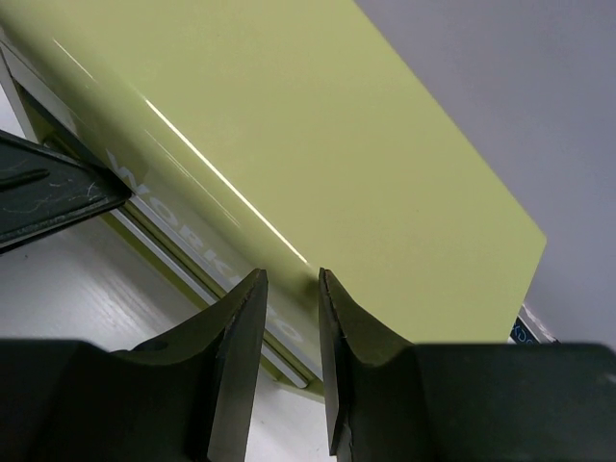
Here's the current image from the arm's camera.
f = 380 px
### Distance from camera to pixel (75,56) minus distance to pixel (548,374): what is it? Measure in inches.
4.0 inches.

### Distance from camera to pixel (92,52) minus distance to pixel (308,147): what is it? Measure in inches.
-1.3 inches.

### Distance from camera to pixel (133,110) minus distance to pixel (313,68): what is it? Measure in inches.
-1.5 inches.

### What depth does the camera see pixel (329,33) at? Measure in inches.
7.3 inches.

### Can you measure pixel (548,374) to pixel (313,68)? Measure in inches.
6.8 inches.

